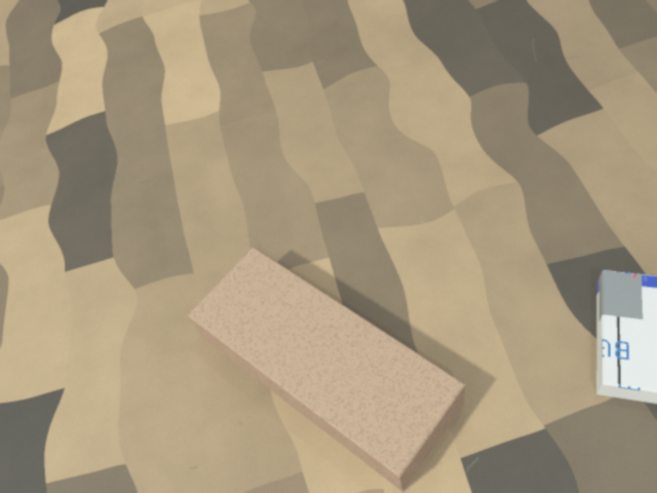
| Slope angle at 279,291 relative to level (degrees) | 0 |
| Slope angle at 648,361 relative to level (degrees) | 0 |
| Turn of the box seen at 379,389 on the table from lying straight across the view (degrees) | 39 |
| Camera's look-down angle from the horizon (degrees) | 56 |
